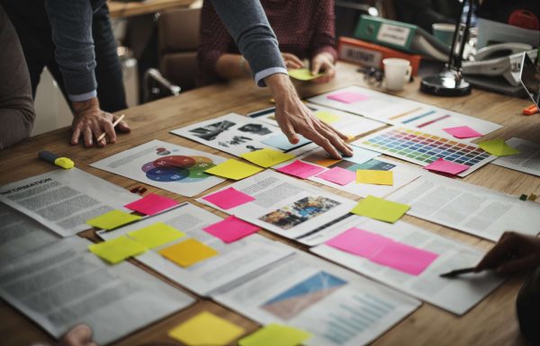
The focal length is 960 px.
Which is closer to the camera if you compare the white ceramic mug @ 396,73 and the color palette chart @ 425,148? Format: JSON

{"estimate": "color palette chart"}

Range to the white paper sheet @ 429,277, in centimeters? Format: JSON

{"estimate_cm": 140.1}

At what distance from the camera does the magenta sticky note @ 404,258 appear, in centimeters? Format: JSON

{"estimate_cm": 143.9}

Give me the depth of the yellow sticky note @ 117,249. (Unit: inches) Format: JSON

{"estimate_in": 57.0}

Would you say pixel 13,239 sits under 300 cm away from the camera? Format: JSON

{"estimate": true}

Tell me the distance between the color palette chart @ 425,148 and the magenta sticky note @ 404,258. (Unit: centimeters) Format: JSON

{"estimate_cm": 44.3}

